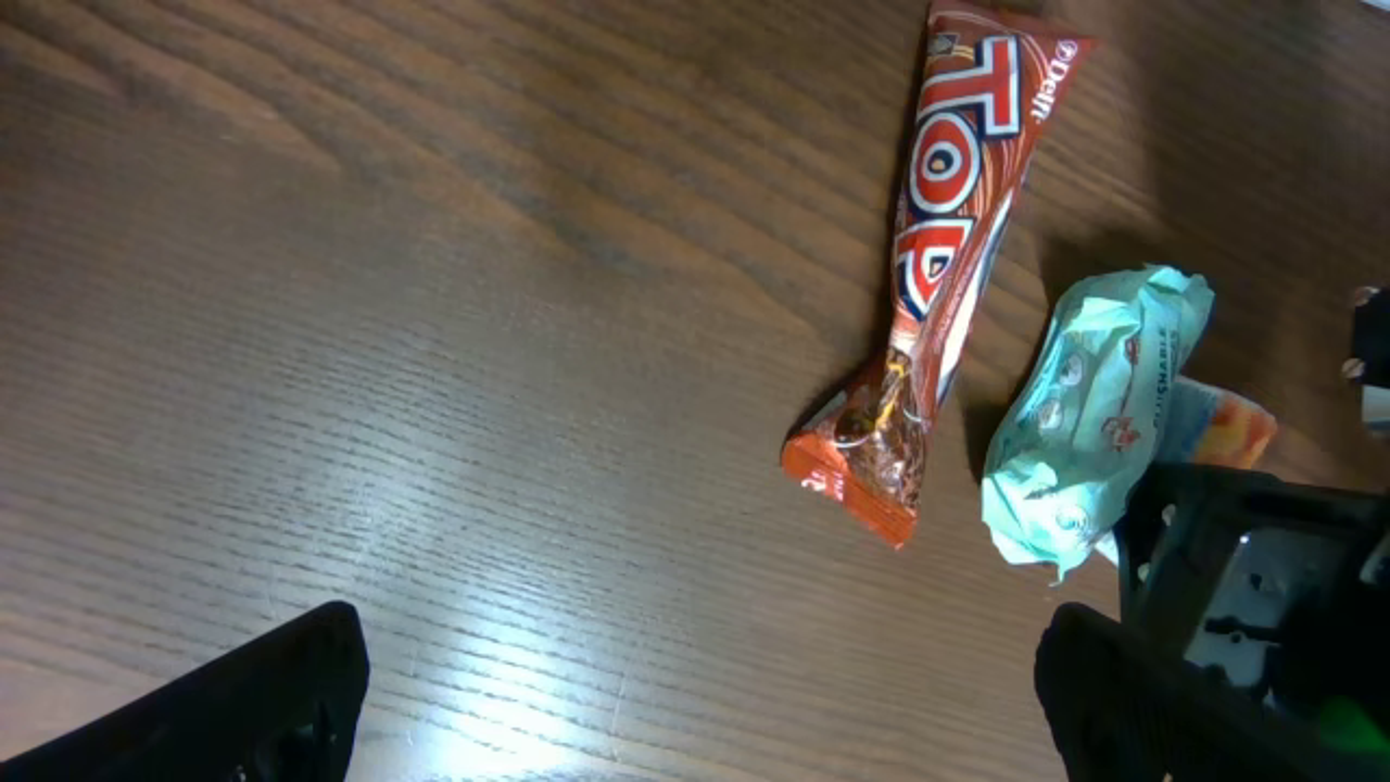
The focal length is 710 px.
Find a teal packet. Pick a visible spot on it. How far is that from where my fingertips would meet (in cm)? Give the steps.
Where the fingertips would meet: pixel (694, 642), depth ~ 9.5 cm
Teal packet: pixel (1073, 444), depth ~ 24.4 cm
Ahead = object depth - fingertip depth = 24.4 - 9.5 = 14.9 cm
Right of the fingertips ~ 13.0 cm
Down from the fingertips ~ -1.6 cm
Total distance = sqrt(ahead**2 + right**2 + down**2) = sqrt(14.9**2 + 13.0**2 + (-1.6)**2) = 19.8 cm
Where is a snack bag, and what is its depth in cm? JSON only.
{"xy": [1002, 61], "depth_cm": 21.4}
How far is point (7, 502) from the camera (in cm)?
21.6
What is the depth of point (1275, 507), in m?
0.189
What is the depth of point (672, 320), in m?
0.242
